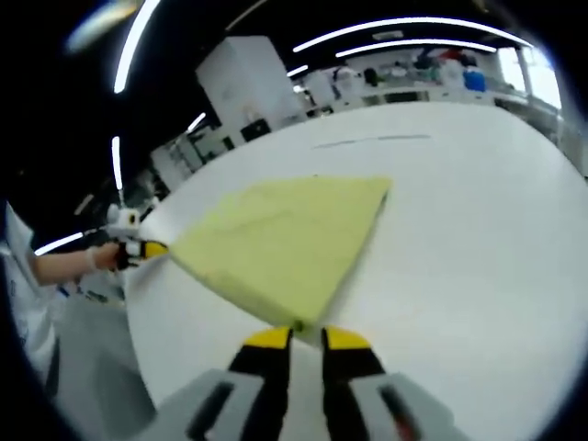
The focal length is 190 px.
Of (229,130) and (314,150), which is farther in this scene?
(229,130)

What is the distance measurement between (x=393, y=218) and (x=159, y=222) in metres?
0.890

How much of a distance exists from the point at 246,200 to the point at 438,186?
296 mm

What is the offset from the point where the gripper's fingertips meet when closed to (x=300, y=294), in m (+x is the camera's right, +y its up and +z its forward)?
(-0.013, 0.011, 0.019)

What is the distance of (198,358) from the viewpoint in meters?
0.138

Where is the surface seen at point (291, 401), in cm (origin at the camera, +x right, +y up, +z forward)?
(-0.7, -10.3, 8.8)

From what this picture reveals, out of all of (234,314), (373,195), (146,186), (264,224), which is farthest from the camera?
(146,186)

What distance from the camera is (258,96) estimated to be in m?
2.146

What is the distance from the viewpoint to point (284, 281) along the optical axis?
16.3cm

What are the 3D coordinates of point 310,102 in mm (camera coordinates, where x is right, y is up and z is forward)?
(102, 1823, 2140)

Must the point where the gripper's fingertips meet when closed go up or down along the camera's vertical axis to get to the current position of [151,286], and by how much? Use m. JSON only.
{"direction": "down", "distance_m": 0.043}

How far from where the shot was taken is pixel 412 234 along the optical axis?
5.74 inches

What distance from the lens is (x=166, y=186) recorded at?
464.2cm

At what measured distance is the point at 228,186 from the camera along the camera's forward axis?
1.657 ft

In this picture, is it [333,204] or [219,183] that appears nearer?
[333,204]

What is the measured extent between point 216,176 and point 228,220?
21.51 inches

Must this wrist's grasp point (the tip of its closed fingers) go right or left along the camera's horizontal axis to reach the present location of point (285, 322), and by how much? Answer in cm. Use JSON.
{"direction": "left", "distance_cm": 2.4}

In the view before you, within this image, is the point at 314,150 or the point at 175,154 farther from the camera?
the point at 175,154

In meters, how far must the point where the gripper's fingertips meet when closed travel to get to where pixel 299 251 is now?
0.070

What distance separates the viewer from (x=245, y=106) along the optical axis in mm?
2310

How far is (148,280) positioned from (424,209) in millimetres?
501

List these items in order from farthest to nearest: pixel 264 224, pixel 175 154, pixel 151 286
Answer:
pixel 175 154 → pixel 151 286 → pixel 264 224

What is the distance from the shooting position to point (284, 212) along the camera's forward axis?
245 mm

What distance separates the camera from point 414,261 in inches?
4.96

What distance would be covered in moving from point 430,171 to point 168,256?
0.491 metres

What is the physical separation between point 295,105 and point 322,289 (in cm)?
293.7

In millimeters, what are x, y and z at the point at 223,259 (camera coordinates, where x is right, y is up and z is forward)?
(-99, -28, 228)
